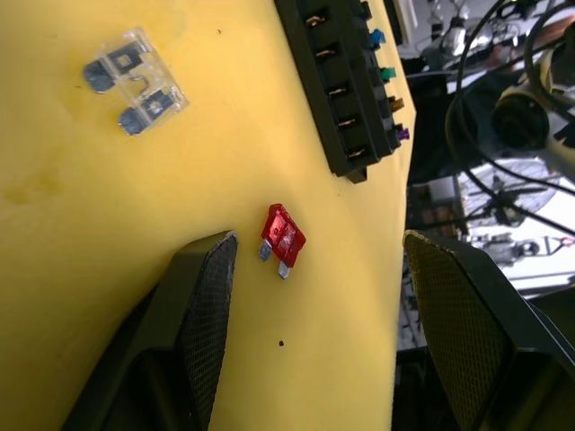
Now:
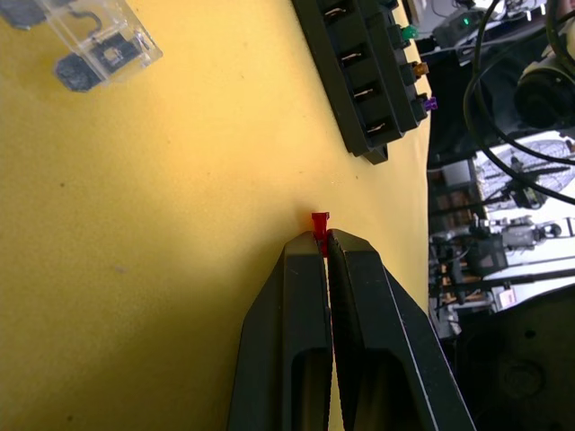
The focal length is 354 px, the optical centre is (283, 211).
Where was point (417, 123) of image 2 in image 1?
[391, 151]
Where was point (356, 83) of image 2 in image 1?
[340, 113]
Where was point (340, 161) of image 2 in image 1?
[324, 180]
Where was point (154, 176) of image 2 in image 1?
[180, 195]
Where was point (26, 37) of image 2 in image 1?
[101, 98]
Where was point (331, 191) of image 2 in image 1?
[316, 207]
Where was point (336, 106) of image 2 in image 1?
[323, 133]
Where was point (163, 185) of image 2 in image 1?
[187, 202]
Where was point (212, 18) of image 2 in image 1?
[224, 67]
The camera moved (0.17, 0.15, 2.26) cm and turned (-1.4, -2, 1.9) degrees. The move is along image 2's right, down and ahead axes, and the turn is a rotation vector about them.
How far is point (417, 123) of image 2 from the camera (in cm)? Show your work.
Match in image 1: (391, 151)
Lens distortion: small
With the camera's turn undone = (391, 151) rotated by (1.4, 2, -1.9) degrees = (403, 138)
Disparity in y = 138 - 123 = 15 px
Pixels from centre = 138 - 211 = -73 px
Depth = (focal length · move down - pixels from centre · move ahead) / disparity = (354 · 0.15 - (-73) · 2.26) / 15 = (53.1 - (-164.98)) / 15 = 218.08 / 15 = 14.5 cm
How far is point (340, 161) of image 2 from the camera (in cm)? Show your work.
Match in image 1: (324, 180)
Lens distortion: small
With the camera's turn undone = (324, 180) rotated by (1.4, 2, -1.9) degrees = (335, 170)
Disparity in y = 170 - 161 = 9 px, too small to triangulate
Depth by eye ≈ 14.3 cm
